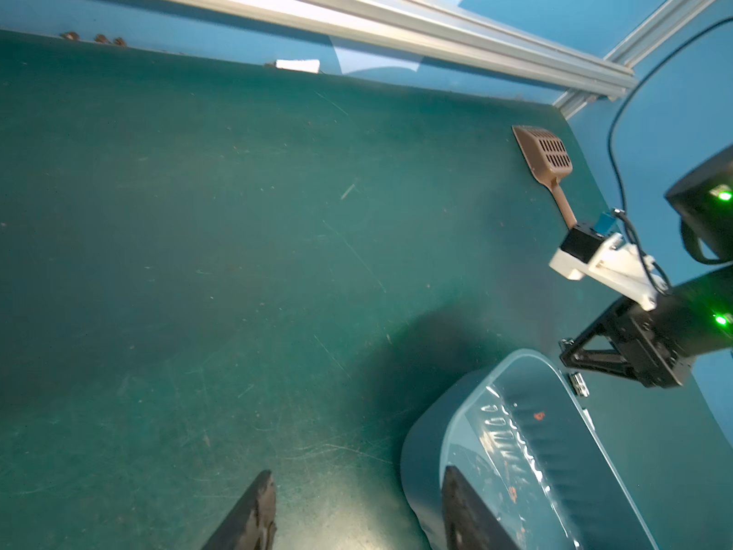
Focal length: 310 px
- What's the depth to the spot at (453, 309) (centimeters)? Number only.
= 30.6
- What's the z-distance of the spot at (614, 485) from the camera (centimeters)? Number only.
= 24.8
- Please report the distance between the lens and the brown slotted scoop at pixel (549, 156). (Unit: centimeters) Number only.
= 45.8
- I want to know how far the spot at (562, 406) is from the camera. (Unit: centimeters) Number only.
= 25.8
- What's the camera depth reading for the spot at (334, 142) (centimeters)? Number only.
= 30.3
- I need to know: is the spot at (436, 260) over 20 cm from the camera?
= yes
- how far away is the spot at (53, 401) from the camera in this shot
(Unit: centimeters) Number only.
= 15.6
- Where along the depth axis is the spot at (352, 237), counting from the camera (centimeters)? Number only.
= 27.7
